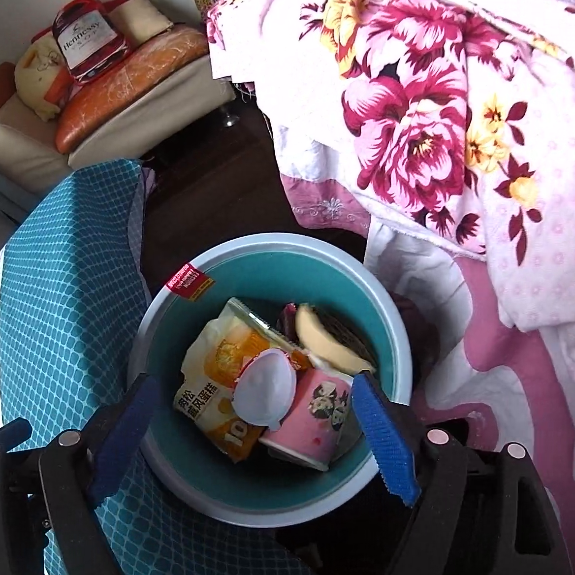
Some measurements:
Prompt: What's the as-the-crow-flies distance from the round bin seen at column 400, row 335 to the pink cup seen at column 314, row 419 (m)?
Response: 0.112 m

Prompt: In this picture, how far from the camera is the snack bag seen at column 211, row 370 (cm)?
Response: 28.6 cm

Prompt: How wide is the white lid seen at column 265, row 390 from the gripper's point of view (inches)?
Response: 2.1 in

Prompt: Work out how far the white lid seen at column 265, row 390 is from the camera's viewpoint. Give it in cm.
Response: 25.9 cm

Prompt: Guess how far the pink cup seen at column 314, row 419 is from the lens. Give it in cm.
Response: 24.8 cm

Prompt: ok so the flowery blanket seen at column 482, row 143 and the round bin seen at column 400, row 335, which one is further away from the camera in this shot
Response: the round bin

